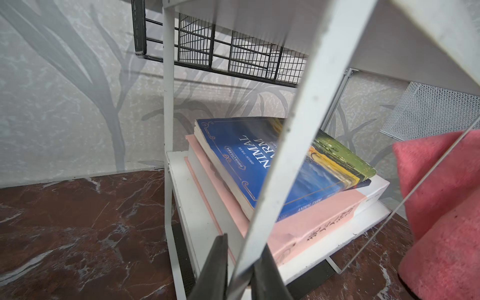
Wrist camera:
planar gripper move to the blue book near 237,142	0.2 cm to the left; 0.4 cm up.
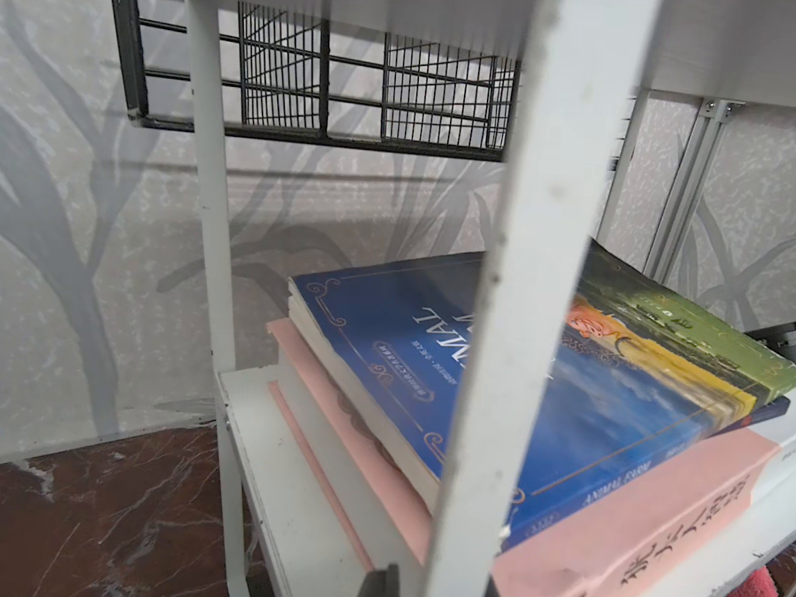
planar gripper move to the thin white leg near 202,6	8.3 cm to the left; 11.0 cm up.
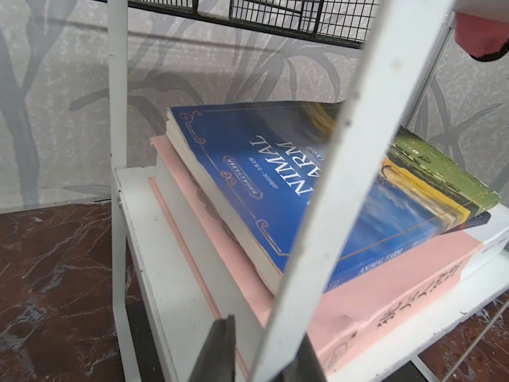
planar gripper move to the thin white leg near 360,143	1.6 cm to the right; 6.8 cm up.
